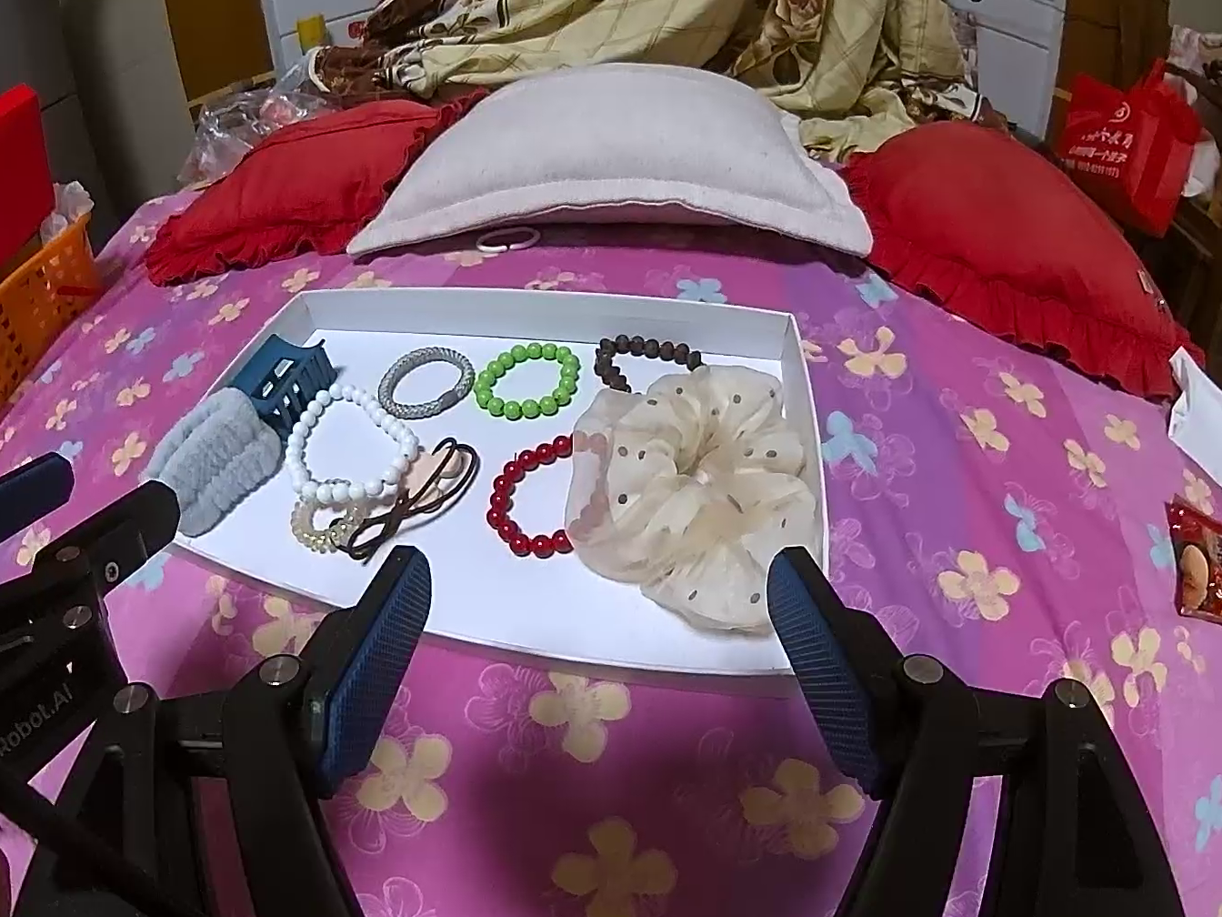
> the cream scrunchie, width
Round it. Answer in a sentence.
The width across the cream scrunchie works out to 0.10 m.
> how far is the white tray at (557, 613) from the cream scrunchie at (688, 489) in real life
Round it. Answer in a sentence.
Measured point to point, the cream scrunchie at (688, 489) and the white tray at (557, 613) are 0.07 m apart.
